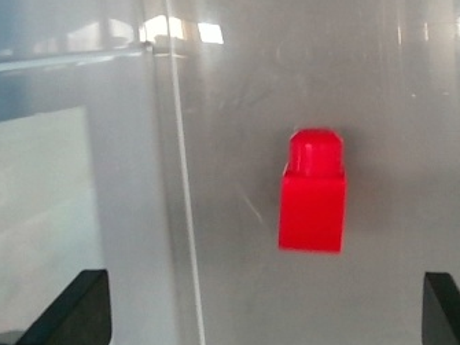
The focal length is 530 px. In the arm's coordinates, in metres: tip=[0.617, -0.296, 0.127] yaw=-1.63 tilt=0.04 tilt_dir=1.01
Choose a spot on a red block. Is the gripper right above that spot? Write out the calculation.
Red block: pixel (315, 182)
Where the gripper would land: (285, 220)
Error right in the picture ~ 0.014 m
Error up in the picture ~ 0.019 m
Picture right, in the arm's axes = (cos(yaw), sin(yaw)) = (cos(-1.63), sin(-1.63)) = (-0.059, -0.998)
Picture up, in the arm's axes = (-sin(yaw), cos(yaw)) = (0.998, -0.059)
Move = error right * picture right + error up * picture up = 0.014 * (-0.059, -0.998) + 0.019 * (0.998, -0.059) = (0.018, -0.015) m
New position = tip + move = (0.617, -0.296) + (0.018, -0.015) = (0.635, -0.311) m
Distance to move = sqrt(0.018**2 + (-0.015)**2) = 0.023 m
Lined up (within 0.02 m)? 0.023 >= 0.02, so no
